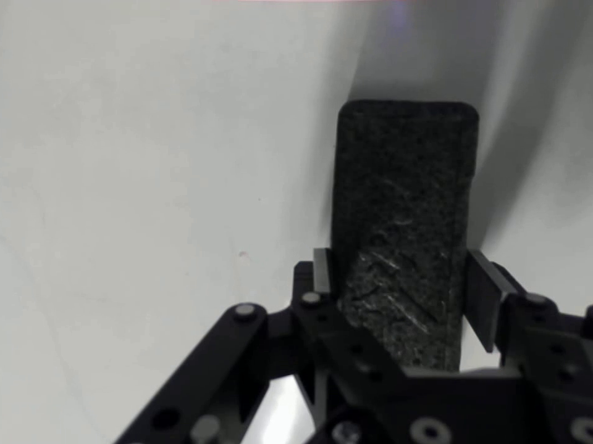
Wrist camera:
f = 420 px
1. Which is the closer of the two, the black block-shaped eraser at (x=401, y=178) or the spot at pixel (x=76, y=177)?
the black block-shaped eraser at (x=401, y=178)
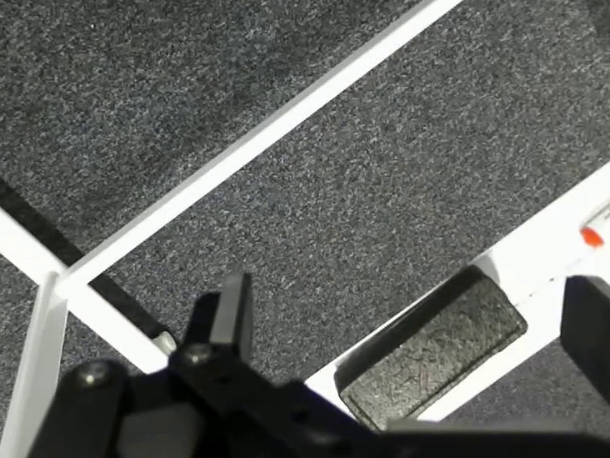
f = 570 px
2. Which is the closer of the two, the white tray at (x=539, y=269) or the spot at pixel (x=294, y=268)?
the white tray at (x=539, y=269)
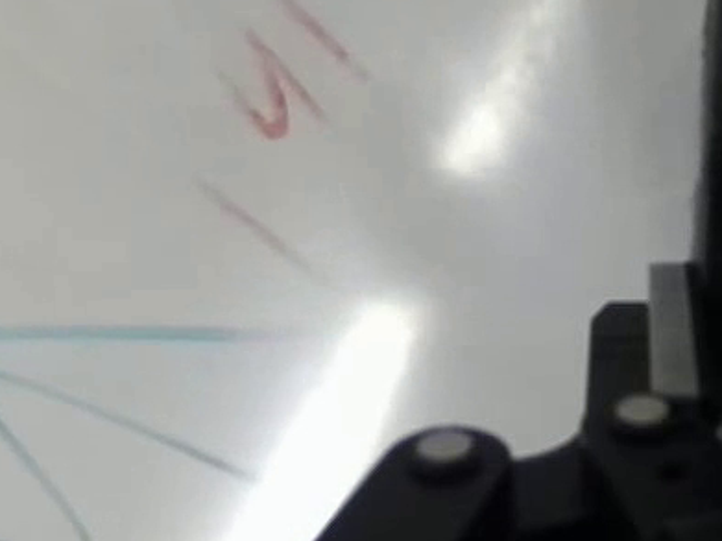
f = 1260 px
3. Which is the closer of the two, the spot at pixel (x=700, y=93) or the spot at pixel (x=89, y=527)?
the spot at pixel (x=700, y=93)
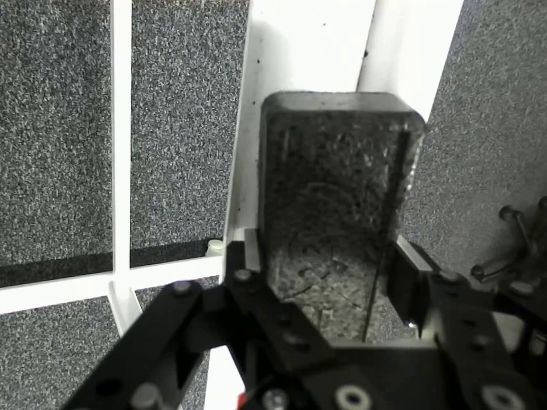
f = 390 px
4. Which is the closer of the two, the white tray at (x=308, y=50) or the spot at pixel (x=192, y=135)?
the white tray at (x=308, y=50)
